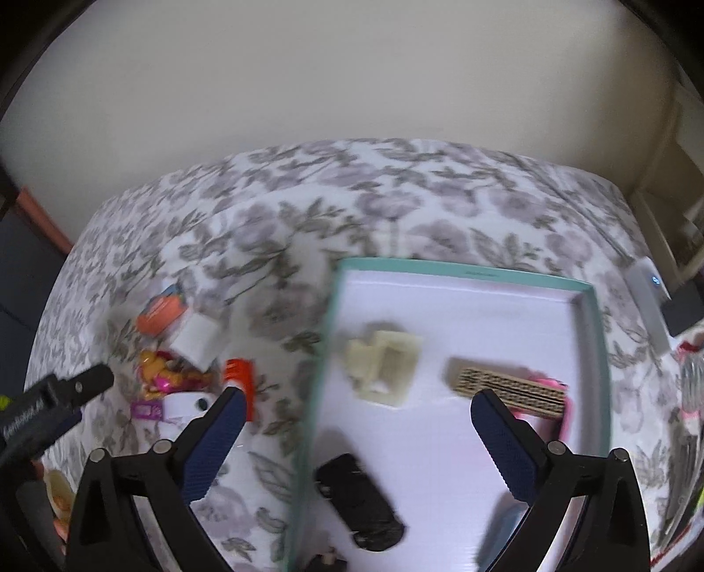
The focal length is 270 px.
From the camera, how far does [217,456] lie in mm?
73

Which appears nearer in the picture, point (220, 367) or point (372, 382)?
point (372, 382)

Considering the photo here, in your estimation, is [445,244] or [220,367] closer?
[220,367]

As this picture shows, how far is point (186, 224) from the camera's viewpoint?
324 mm

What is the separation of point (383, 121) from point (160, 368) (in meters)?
0.417

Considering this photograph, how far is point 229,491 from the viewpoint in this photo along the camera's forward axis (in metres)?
0.170

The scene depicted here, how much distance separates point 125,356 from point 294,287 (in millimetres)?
241

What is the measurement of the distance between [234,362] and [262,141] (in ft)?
1.238

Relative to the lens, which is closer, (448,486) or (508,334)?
(448,486)

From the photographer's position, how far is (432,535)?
13.8 centimetres

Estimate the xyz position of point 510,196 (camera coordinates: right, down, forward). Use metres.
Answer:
(0.183, -0.136, 0.265)

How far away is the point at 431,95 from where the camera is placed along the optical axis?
0.279 metres

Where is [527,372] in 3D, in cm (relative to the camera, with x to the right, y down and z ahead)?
(13.5, 4.9, 18.0)

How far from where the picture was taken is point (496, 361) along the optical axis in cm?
18.9

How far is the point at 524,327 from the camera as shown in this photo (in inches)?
7.74

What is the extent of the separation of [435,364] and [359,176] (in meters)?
0.238

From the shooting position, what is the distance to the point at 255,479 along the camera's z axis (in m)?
0.174
